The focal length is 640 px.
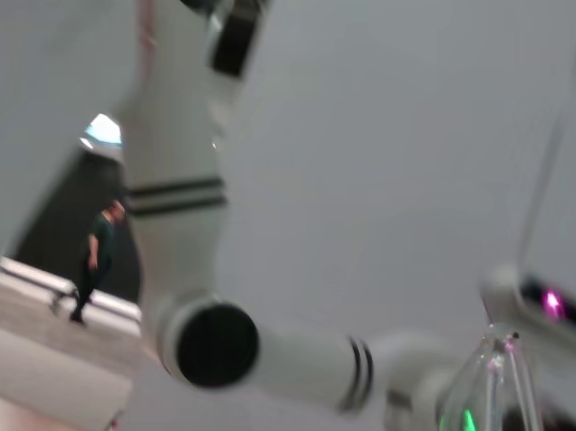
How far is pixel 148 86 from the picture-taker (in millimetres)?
397

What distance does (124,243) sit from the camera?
377.7cm

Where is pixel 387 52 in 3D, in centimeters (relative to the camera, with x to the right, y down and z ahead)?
(12.2, -20.1, 79.8)

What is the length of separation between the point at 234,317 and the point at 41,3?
217 mm

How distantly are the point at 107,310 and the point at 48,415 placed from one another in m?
0.77

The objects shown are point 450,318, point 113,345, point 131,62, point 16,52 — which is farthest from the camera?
point 113,345

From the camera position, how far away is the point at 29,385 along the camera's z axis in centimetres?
312.7

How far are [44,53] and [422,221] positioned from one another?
1.832 ft

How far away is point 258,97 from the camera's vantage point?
2.679 ft

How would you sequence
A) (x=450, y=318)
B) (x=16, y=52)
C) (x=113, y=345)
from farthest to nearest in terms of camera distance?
(x=113, y=345) → (x=450, y=318) → (x=16, y=52)

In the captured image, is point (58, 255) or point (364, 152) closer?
point (364, 152)

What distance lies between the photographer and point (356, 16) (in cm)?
80.7

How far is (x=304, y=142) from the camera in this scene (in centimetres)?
80.2

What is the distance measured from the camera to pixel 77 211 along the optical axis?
391.0 cm

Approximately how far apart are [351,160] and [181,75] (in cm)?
41.4

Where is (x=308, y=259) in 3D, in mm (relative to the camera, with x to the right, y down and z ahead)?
(25, 54, 786)

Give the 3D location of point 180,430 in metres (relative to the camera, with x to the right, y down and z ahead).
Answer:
(-0.129, 0.258, 0.781)

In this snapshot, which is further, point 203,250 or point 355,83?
point 355,83

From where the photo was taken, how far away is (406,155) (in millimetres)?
783

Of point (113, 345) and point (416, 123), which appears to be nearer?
point (416, 123)

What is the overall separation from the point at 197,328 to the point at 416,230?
428 millimetres

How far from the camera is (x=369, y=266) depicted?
776 millimetres

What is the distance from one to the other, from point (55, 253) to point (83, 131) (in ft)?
12.34
